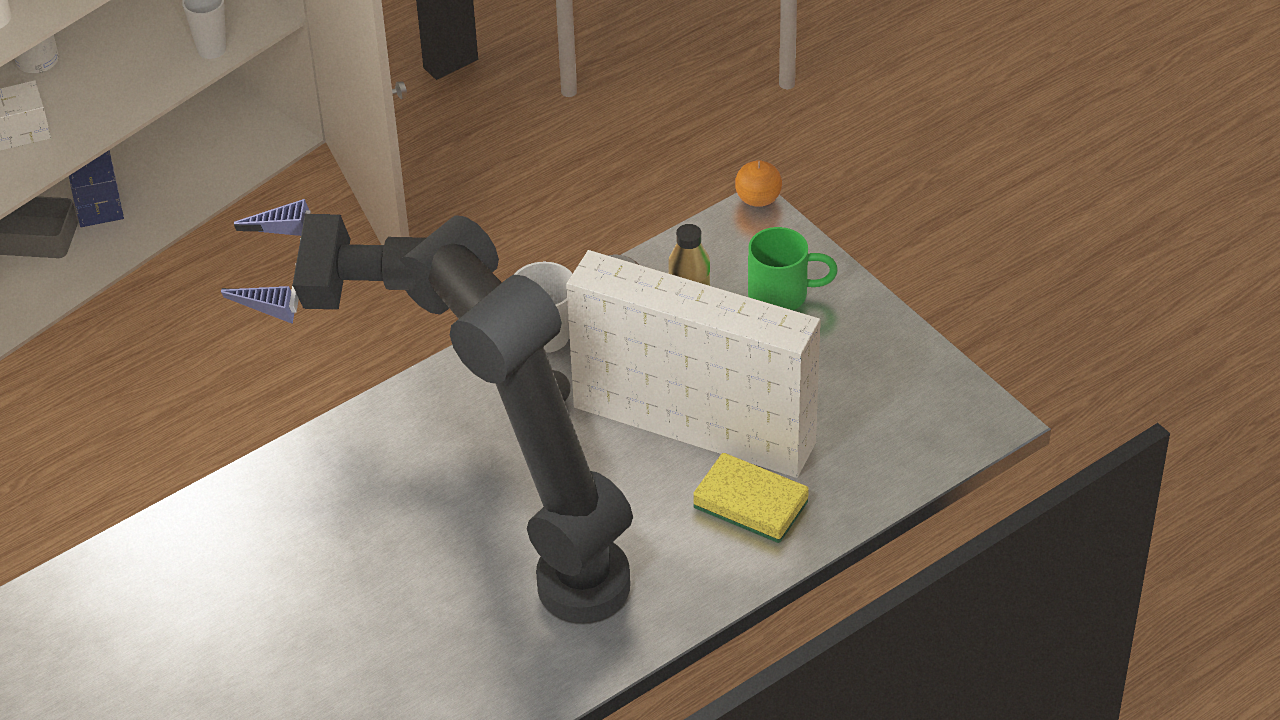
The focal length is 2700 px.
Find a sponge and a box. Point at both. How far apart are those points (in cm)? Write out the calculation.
Sponge: pixel (750, 497), depth: about 308.0 cm
Box: pixel (694, 362), depth: about 306.5 cm
Offset across the image: about 16.7 cm
Depth offset = 308.0 - 306.5 = 1.5 cm
Distance = sqrt(offset across the image^2 + depth offset^2) = sqrt(16.7^2 + 1.5^2) = 16.8 cm
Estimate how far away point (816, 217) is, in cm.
447.0
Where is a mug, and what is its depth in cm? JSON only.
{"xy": [783, 267], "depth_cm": 326.1}
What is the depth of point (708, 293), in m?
3.047
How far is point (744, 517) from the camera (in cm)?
306.6
